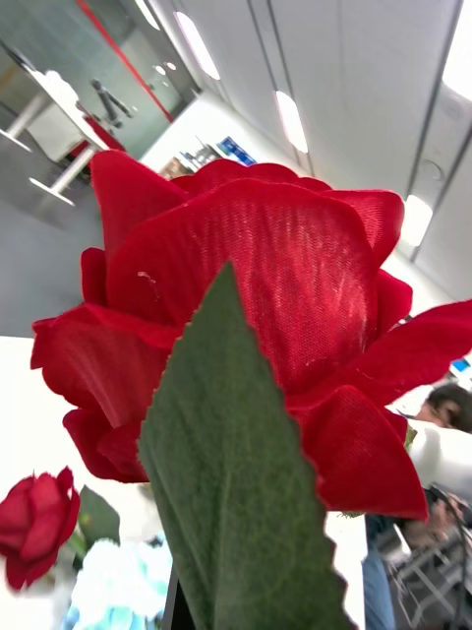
(1) How much distance separates the camera from pixel (182, 133)?
(1) 3.3 m
(2) 1.7 m
(3) 6.4 m
(4) 12.6 m
Solution: (3)
(2) Depth check: which is nearer the camera, pixel (33, 304) or pixel (108, 130)?
(1) pixel (108, 130)
(2) pixel (33, 304)
Solution: (2)
(3) In terms of distance from the camera, by what margin does pixel (65, 1) exceed pixel (77, 220)?
(1) 1.1 m
(2) 1.8 m
Solution: (1)
(4) the depth at pixel (78, 229)?
(1) 1.0 m
(2) 2.0 m
(3) 4.1 m
(4) 8.2 m
Solution: (3)
(5) Pixel (232, 138) is how far from the camera?
(1) 13.1 m
(2) 6.3 m
Solution: (2)
